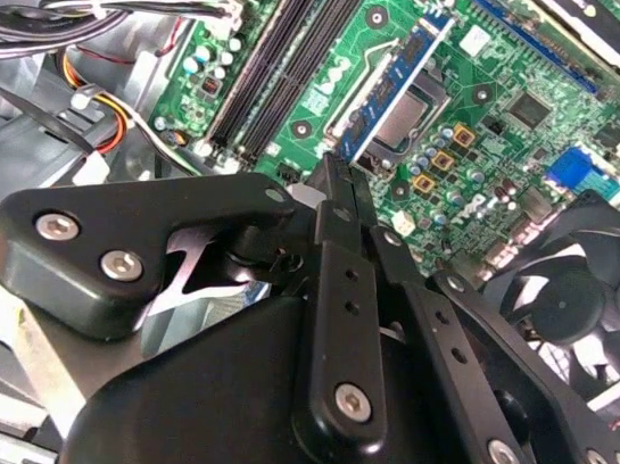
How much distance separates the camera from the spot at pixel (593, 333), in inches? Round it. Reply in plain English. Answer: The estimated depth of the spot at pixel (593, 333) from the camera is 8 inches.
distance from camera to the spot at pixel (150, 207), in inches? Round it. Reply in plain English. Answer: Seen from the camera, the spot at pixel (150, 207) lies at a depth of 4 inches.
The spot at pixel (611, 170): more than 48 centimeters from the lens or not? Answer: no
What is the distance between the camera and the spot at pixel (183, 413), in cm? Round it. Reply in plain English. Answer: Relative to the camera, the spot at pixel (183, 413) sits at a depth of 6 centimeters.
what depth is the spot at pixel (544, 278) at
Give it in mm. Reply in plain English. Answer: Along the camera's viewing axis, the spot at pixel (544, 278) is 231 millimeters out.
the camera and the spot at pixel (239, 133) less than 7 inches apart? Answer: no
